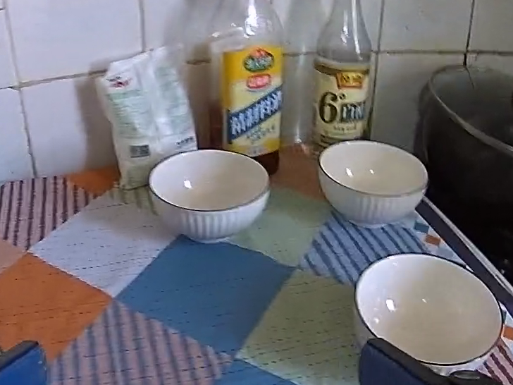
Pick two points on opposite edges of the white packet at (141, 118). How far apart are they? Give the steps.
Physical size ~ 9.0 cm
Endpoints: (113, 126), (189, 107)
Size in the image = sqrt((189 - 113)**2 + (126 - 107)**2) = 78 px
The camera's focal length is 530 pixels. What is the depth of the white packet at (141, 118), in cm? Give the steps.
Depth = focal length * physical size / size in the image = 530 * 9.0 / 78 = 61.2 cm
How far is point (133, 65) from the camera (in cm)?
56.4
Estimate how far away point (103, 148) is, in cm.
63.5
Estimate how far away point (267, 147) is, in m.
0.602
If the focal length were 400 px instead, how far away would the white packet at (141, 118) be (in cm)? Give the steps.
Depth = focal length * physical size / size in the image = 400 * 9.0 / 78 = 46.2 cm
